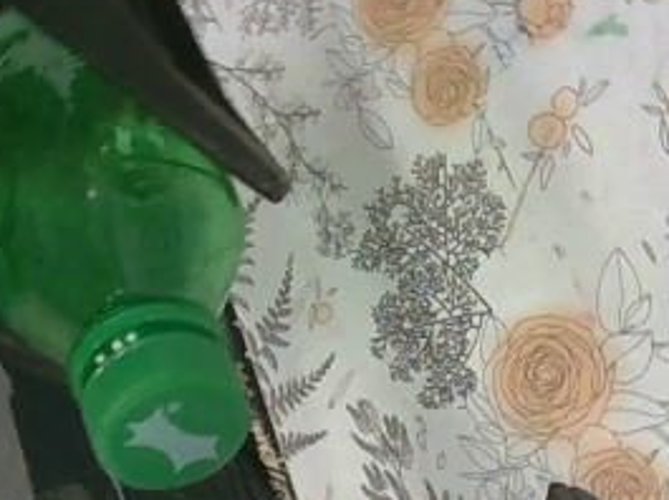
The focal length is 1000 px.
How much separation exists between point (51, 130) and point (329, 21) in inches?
7.14

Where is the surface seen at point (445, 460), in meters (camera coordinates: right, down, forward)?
(0.037, 0.070, 0.324)

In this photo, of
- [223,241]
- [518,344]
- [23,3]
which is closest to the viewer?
[23,3]

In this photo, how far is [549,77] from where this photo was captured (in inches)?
12.73

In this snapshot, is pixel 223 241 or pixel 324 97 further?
pixel 324 97

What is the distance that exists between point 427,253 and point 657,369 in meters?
0.088

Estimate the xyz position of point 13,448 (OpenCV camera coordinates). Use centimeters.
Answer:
(-15.2, 9.3, 45.9)

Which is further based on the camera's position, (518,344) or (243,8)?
(243,8)

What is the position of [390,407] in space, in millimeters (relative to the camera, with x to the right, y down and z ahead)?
(19, 55, 340)

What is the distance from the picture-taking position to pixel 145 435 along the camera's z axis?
0.176 metres

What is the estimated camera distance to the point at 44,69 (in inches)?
9.50

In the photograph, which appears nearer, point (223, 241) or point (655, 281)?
point (223, 241)

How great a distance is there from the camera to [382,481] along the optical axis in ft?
1.104

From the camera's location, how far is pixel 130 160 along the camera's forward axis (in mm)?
213

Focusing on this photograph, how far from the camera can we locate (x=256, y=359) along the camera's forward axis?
37.8 cm

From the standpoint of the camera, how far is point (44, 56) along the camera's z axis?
24.7 centimetres

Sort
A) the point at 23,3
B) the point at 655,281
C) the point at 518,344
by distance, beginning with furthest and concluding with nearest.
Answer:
the point at 518,344 > the point at 655,281 > the point at 23,3

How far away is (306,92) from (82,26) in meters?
0.185

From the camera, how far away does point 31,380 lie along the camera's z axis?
0.458 m

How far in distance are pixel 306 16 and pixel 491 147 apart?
0.099 m

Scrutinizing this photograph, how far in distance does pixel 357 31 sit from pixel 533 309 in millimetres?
126

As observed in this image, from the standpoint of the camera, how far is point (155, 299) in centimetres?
19.1

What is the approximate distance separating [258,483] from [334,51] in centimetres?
16.6
